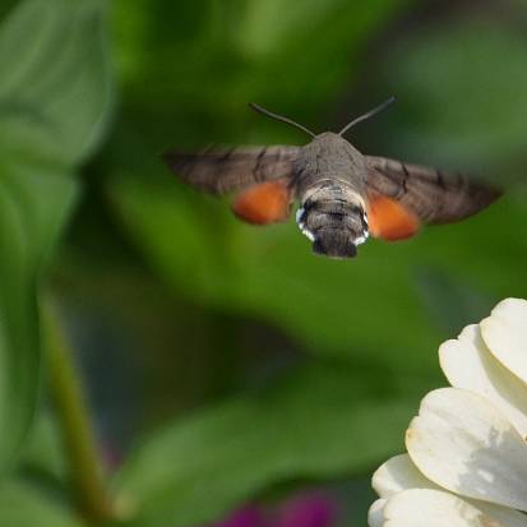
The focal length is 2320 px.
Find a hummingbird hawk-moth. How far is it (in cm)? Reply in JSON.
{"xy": [332, 188], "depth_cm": 28.0}
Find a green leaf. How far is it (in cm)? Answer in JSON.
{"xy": [257, 451], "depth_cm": 35.6}
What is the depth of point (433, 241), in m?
0.415
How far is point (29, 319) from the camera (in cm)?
30.3
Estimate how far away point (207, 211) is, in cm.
41.2
